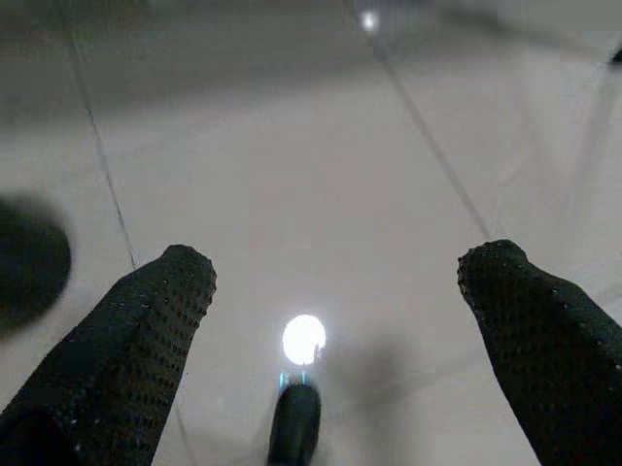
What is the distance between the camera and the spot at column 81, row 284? 64.2 centimetres from the camera.
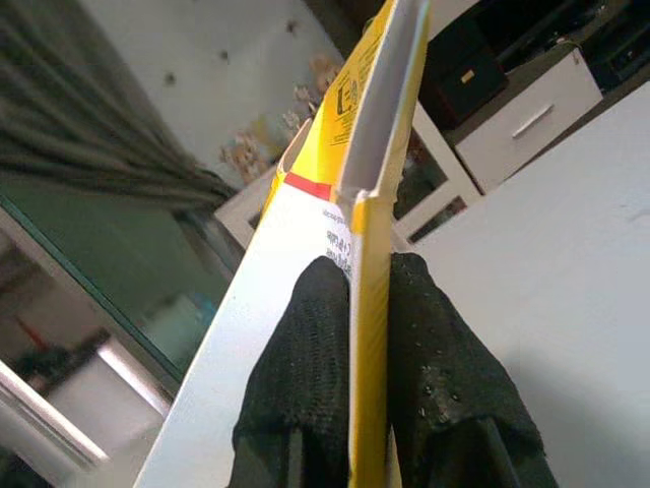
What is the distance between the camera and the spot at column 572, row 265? 27.3 centimetres from the camera.
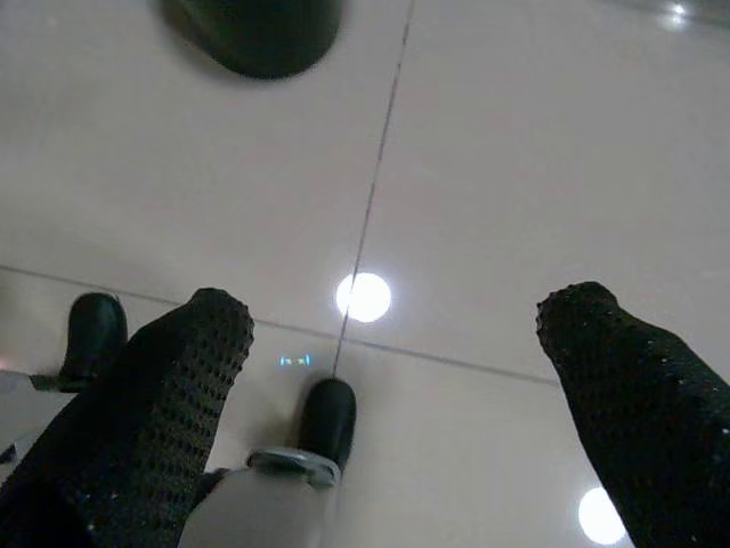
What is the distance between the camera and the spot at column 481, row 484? 59.3 centimetres from the camera.
